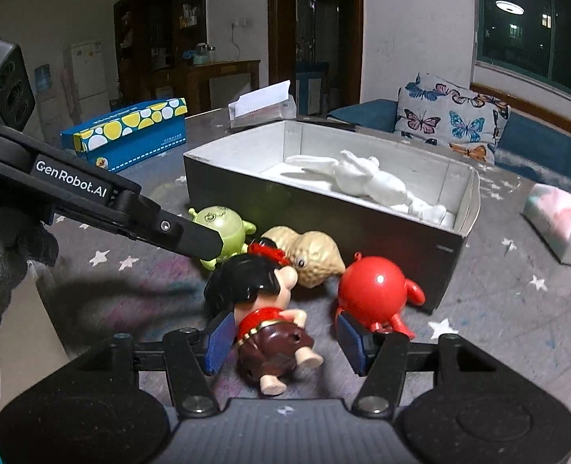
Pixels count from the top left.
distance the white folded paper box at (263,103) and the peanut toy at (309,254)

~45 cm

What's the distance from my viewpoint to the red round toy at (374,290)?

~18 cm

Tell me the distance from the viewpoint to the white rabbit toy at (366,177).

~33 cm

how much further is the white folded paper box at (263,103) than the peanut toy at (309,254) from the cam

~35 cm

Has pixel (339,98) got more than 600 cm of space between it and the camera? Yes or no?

No

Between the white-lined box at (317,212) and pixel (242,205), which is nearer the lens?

The white-lined box at (317,212)

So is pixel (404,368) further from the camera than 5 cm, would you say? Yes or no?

Yes

